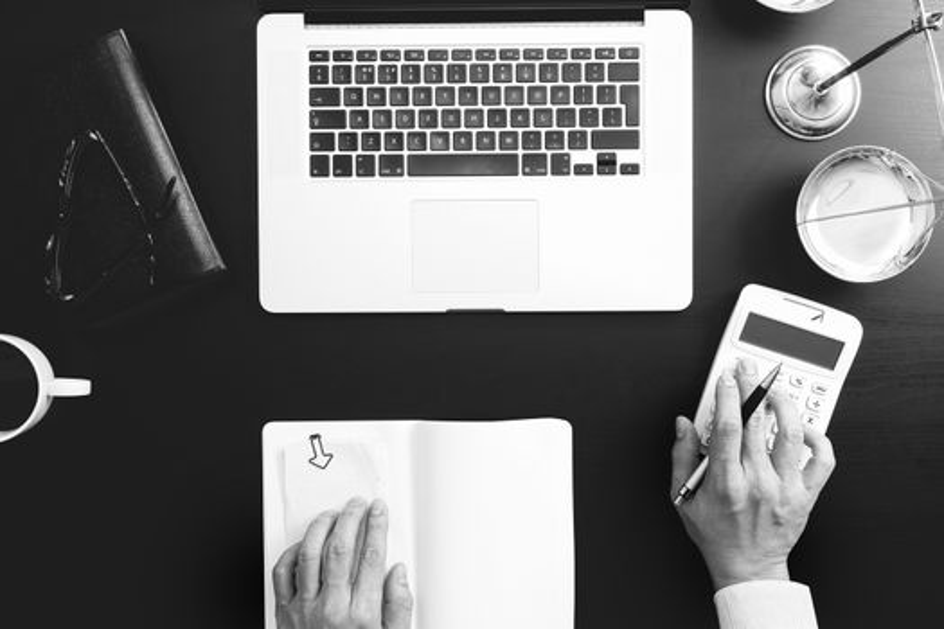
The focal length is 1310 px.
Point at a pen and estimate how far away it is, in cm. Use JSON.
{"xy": [745, 417], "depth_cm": 106.3}
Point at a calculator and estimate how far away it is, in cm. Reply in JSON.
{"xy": [790, 347], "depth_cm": 108.4}
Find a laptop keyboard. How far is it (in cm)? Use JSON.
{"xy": [475, 112], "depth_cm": 107.3}
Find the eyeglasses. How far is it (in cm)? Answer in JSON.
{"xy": [99, 223], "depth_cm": 108.5}
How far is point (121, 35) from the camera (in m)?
1.093
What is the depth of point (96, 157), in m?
1.088
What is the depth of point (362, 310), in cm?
108.4
